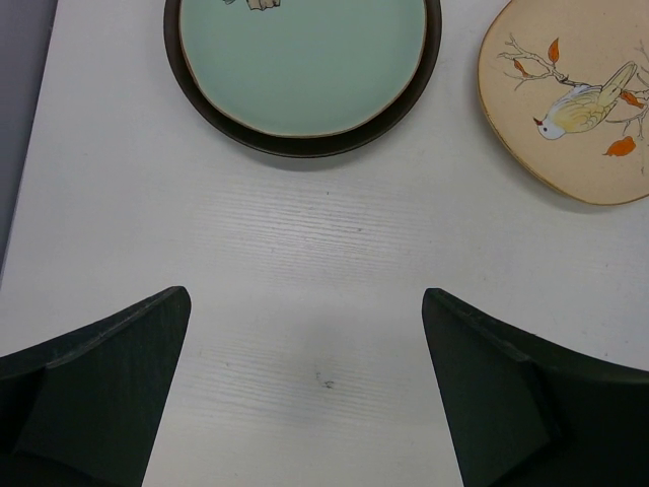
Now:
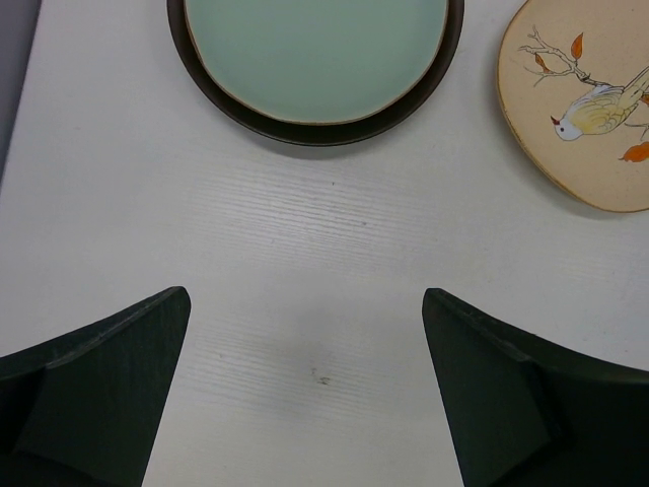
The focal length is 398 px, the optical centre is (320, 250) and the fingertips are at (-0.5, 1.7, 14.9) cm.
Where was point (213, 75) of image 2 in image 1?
[209, 98]
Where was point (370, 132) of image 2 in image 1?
[360, 141]
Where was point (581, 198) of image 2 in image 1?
[568, 193]
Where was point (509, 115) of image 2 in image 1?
[492, 118]
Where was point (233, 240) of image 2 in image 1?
[234, 252]
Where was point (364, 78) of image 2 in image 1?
[351, 92]
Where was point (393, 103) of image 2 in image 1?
[380, 114]
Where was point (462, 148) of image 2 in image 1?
[450, 152]
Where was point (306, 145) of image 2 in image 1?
[299, 157]
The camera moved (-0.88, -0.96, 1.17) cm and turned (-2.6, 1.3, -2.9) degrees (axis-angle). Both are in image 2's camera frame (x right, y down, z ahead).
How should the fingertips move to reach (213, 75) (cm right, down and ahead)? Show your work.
Same point in image 1: (209, 98)
Lens distortion: small
Corrected for the turn = (209, 98) rotated by (2.6, -1.3, 2.9) degrees = (206, 70)
Shift in x = 206 − 213 = -7 px, too small to triangulate
Depth by eye ≈ 28.8 cm
Right of the camera = (x − centre x) × depth ÷ focal length = (213 − 320) × 28.8 ÷ 398 = -7.7 cm
Down from the camera = (y − centre y) × depth ÷ focal length = (75 − 250) × 28.8 ÷ 398 = -12.7 cm
Offset = (right, down, depth) − fingertips = (-7.7, -12.7, 28.8) − (-0.5, 1.7, 14.9) = (-7.2, -14.4, 13.9) cm
Between the fingers? no
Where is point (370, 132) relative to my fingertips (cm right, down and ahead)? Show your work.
Same point in image 1: (360, 141)
Lens distortion: small
Corrected for the turn = (360, 141) rotated by (2.6, -1.3, 2.9) degrees = (357, 124)
Shift in x = 357 − 370 = -13 px
Pixels from centre = 357 − 320 = 37 px
Depth = (focal length × move right − pixels from centre × move ahead) ÷ shift = (398 × (-0.88) − 37 × 1.17) ÷ (-13) = (-350.24 − 43.29) ÷ (-13) = -393.53 ÷ (-13) = 30.3 cm
Right of the camera = (x − centre x) × depth ÷ focal length = (370 − 320) × 30.3 ÷ 398 = 3.8 cm
Down from the camera = (y − centre y) × depth ÷ focal length = (132 − 250) × 30.3 ÷ 398 = -9.0 cm
Offset = (right, down, depth) − fingertips = (3.8, -9.0, 30.3) − (-0.5, 1.7, 14.9) = (4.3, -10.7, 15.4) cm
Between the fingers? no
